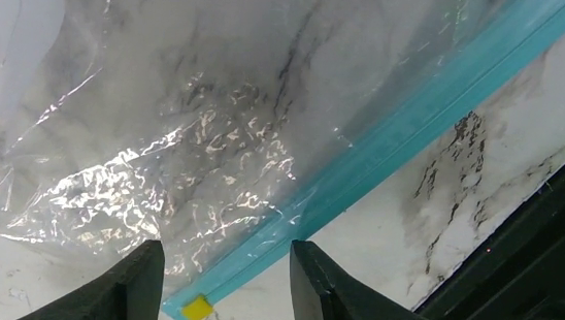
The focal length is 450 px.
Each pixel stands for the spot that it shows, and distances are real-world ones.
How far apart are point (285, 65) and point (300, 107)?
0.014 meters

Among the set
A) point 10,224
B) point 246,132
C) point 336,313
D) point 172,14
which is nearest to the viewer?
point 336,313

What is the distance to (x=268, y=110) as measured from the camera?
14.1 centimetres

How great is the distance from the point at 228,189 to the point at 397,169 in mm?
58

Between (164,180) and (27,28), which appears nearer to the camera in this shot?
(27,28)

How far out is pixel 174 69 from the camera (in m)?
0.133

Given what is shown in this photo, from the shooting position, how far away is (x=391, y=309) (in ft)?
0.293

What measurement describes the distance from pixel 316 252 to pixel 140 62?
0.250 feet

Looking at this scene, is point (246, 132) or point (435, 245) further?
point (435, 245)

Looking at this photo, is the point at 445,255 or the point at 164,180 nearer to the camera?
the point at 164,180

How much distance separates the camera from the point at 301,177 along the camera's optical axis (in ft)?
0.507

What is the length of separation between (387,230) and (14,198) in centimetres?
13.9

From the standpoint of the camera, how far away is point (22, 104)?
0.452 feet

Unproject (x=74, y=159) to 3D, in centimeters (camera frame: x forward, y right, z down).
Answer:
(14.9, -7.2, 0.0)

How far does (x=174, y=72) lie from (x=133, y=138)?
2.8 cm

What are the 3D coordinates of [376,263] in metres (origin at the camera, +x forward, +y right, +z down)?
(0.178, 0.037, 0.041)

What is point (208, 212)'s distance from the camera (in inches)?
6.40

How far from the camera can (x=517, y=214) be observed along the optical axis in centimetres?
16.5

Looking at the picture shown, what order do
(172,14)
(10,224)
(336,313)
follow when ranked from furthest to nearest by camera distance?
1. (10,224)
2. (172,14)
3. (336,313)

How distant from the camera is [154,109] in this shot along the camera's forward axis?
0.140 meters

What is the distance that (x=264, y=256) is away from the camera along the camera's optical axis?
166mm

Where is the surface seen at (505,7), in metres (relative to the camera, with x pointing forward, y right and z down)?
(0.126, 0.059, -0.040)

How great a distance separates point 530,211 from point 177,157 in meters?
0.126
